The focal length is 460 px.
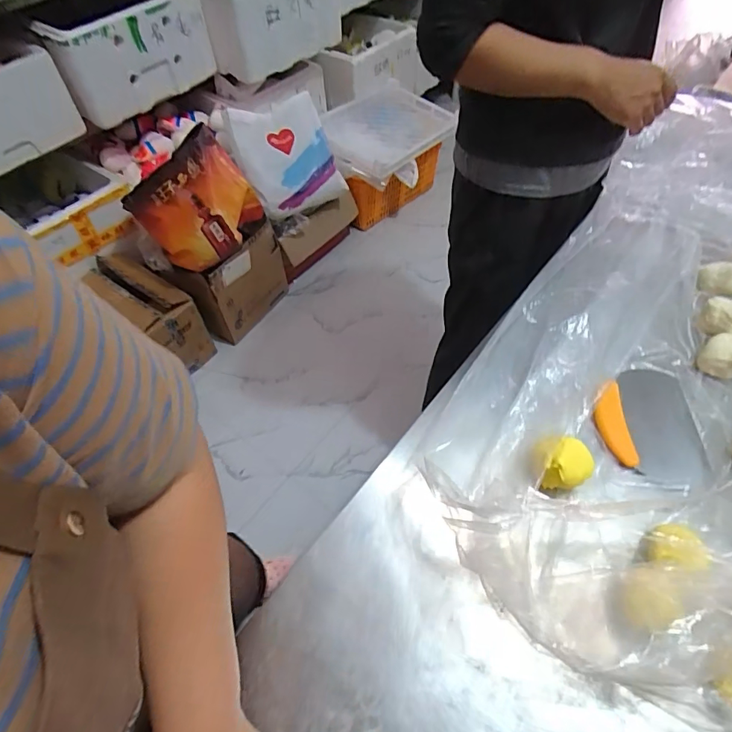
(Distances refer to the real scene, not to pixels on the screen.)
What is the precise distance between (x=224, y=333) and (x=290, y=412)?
397 millimetres

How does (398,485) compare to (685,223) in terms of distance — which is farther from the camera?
(685,223)

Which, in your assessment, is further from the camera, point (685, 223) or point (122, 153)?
point (122, 153)

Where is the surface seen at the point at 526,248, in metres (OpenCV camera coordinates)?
(0.287, -0.211, 0.832)

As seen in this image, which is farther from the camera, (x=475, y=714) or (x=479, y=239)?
(x=479, y=239)

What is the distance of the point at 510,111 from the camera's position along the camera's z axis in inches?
26.68

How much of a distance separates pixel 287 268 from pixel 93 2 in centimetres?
88.9

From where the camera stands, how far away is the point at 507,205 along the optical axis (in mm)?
755

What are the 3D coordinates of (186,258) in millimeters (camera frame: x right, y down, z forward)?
(-527, -313, 1358)

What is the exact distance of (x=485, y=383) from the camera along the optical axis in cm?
56.8

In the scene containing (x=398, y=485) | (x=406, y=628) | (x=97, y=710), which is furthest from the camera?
(x=398, y=485)

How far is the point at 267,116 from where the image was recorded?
1615 millimetres

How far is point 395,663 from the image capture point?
428mm

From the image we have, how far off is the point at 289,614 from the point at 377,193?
1802 mm

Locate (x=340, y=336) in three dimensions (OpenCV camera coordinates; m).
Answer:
(-0.096, -0.112, 1.748)

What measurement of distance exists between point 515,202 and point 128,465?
0.691 meters

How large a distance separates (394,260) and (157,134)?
988 mm

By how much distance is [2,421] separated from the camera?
192 mm

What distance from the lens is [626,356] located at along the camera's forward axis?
0.607 metres

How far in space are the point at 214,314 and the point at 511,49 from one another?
3.902 ft

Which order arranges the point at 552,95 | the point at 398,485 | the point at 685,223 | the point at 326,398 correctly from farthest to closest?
the point at 326,398, the point at 685,223, the point at 552,95, the point at 398,485

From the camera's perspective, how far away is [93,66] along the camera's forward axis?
126.2cm

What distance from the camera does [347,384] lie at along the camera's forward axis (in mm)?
1586
